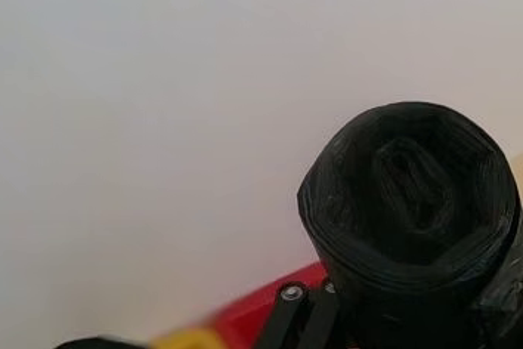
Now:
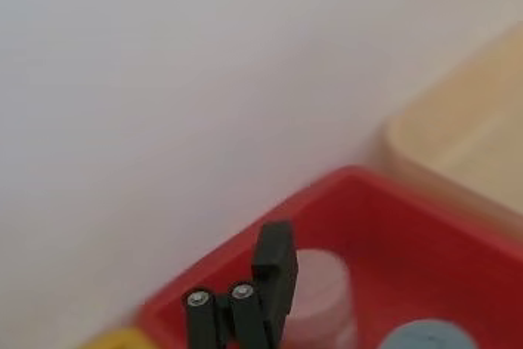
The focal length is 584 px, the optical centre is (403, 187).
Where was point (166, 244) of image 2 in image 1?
[254, 263]
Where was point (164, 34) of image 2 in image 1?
[308, 90]
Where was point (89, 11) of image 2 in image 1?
[262, 63]
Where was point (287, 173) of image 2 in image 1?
hidden
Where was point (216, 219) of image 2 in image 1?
[297, 250]
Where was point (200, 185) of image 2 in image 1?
[294, 219]
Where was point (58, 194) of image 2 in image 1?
[191, 205]
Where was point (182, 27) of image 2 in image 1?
[323, 87]
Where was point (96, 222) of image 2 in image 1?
[210, 234]
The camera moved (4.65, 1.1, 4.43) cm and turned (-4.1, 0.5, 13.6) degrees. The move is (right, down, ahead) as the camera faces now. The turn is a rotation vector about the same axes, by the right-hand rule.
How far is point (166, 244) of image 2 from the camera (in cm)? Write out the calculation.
Same point in image 1: (254, 263)
Lens distortion: small
Corrected for the turn = (254, 263) rotated by (4.1, -0.5, -13.6) degrees = (267, 255)
Disparity in x = 267 - 166 = 101 px
Pixels from centre = 267 - 403 = -136 px
Depth = (focal length * move right - pixels from centre * move ahead) / disparity = (584 * 4.65 - (-136) * 4.43) / 101 = (2715.6 - (-602.48)) / 101 = 3318.08 / 101 = 32.9 cm
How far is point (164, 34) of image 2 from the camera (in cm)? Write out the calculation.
Same point in image 1: (308, 90)
Lens distortion: small
Corrected for the turn = (308, 90) rotated by (4.1, -0.5, -13.6) degrees = (276, 73)
Disparity in x = 276 - 164 = 112 px
Pixels from centre = 276 - 403 = -127 px
Depth = (focal length * move right - pixels from centre * move ahead) / disparity = (584 * 4.65 - (-127) * 4.43) / 112 = (2715.6 - (-562.61)) / 112 = 3278.21 / 112 = 29.3 cm
